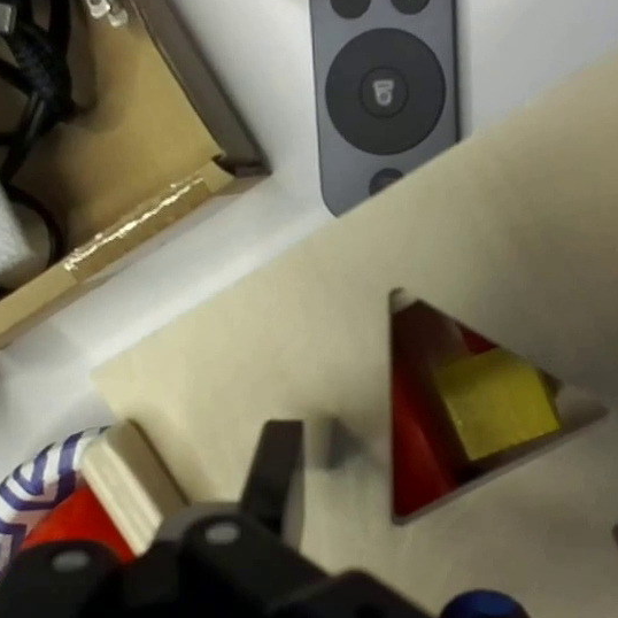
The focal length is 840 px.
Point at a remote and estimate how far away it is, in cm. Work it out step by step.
Pixel: (385, 60)
Opposite edges: (315, 78), (455, 75)
Size in pixels = √((455 - 315)² + (78 - 75)²) = 140 px
Actual size ≈ 4.6 cm
Distance from the camera = focal length · actual size / size in pixels = 840 · 4.6 / 140 = 27.6 cm
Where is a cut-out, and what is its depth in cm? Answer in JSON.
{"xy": [486, 410], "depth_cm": 25.0}
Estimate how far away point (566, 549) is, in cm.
17.3
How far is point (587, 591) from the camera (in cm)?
17.5
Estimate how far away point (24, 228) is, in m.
0.30
